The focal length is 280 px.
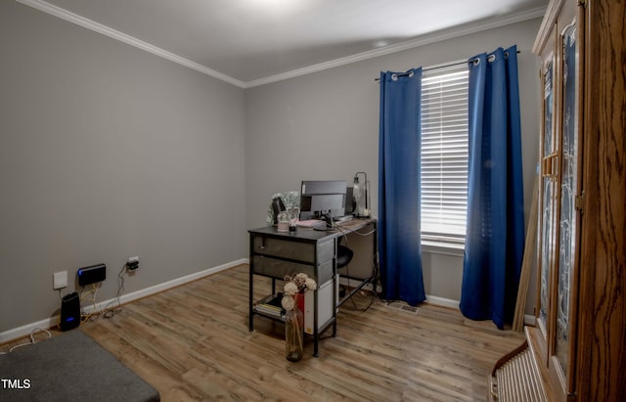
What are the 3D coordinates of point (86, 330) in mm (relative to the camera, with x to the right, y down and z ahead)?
(-1891, 1078, 2326)

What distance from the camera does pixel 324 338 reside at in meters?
2.21

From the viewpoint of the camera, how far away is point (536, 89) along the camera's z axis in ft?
7.68

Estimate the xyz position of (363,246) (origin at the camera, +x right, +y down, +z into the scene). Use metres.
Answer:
(0.59, 0.53, 3.24)

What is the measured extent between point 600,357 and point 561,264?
34 centimetres

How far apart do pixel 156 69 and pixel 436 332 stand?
381 cm

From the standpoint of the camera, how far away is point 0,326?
6.97 feet

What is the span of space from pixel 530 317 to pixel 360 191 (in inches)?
75.6

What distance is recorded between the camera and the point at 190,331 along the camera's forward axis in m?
2.32

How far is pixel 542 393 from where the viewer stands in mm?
1076

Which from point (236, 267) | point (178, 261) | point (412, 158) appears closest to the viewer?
point (412, 158)

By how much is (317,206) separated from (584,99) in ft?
6.12

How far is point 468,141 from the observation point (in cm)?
262

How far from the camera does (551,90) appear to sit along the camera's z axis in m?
1.25

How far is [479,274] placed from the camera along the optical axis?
2496 mm

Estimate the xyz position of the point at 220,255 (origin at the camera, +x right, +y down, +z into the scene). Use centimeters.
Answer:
(-128, 76, 387)

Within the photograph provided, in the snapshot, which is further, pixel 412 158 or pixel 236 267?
pixel 236 267

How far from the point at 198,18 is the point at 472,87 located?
8.28 feet

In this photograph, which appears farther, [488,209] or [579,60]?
[488,209]

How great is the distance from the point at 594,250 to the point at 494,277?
6.18 feet

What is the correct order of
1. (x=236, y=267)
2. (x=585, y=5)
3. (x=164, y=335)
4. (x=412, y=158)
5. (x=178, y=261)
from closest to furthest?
1. (x=585, y=5)
2. (x=164, y=335)
3. (x=412, y=158)
4. (x=178, y=261)
5. (x=236, y=267)

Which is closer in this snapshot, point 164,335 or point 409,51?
point 164,335

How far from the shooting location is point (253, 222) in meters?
4.15
